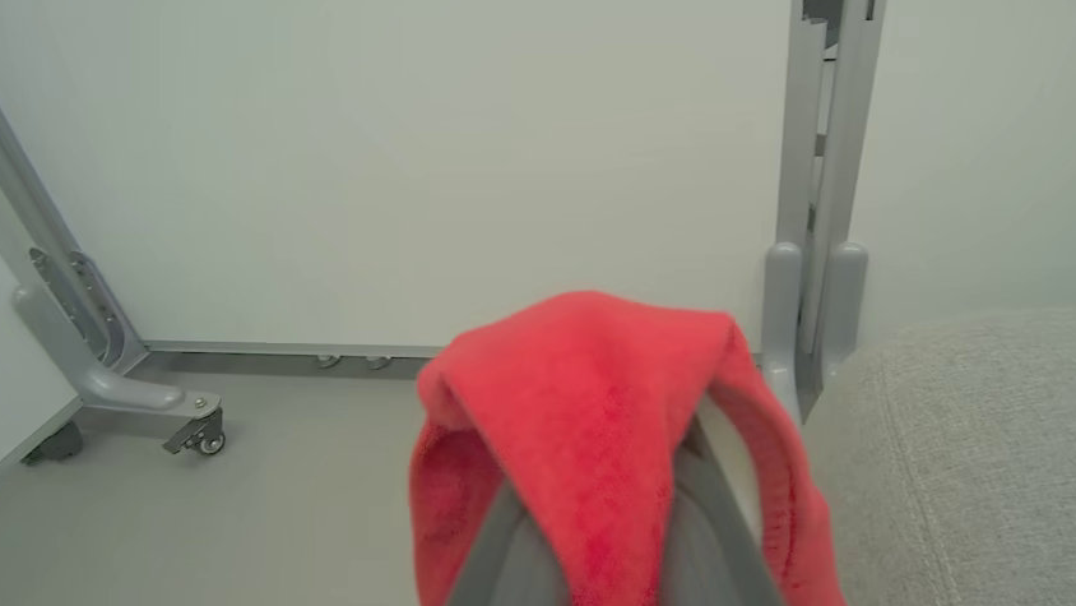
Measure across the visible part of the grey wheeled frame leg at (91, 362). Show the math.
True span ≈ 29.2 cm
Endpoints: (20, 317), (222, 444)
Span in pixels = √((222 - 20)² + (444 - 317)²) = 239 px
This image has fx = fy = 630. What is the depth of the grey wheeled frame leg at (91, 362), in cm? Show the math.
Distance = focal length · true span / span in pixels = 630 · 29.2 / 239 = 77.0 cm
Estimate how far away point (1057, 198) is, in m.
0.62
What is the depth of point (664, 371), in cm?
8.8
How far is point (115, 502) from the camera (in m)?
0.80
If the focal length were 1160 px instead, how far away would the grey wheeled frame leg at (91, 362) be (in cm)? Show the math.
Distance = focal length · true span / span in pixels = 1160 · 29.2 / 239 = 141.7 cm
